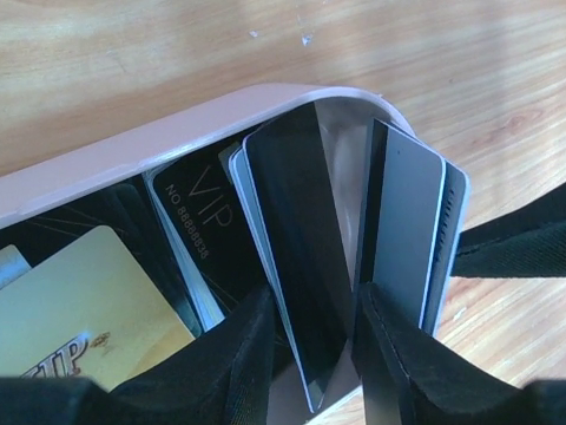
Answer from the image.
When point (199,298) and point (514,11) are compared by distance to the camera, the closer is point (199,298).
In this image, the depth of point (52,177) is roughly 12 centimetres.
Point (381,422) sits 8 centimetres from the camera.
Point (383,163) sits 12 centimetres from the camera.
